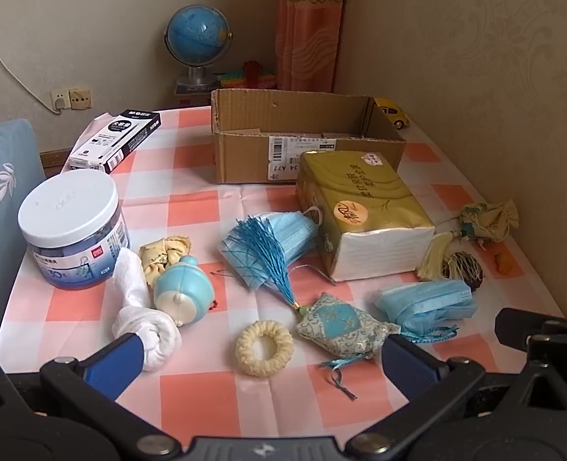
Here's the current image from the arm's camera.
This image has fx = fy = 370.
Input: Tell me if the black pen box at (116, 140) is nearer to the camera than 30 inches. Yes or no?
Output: yes
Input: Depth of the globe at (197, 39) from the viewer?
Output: ~39.7 inches
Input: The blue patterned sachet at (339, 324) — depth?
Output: ~10.7 inches
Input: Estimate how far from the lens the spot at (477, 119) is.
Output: ~18.1 inches
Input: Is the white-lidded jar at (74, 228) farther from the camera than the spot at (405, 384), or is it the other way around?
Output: the white-lidded jar at (74, 228)
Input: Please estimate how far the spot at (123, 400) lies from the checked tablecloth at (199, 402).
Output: ~2.2 inches
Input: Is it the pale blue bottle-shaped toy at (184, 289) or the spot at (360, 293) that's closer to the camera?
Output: the pale blue bottle-shaped toy at (184, 289)
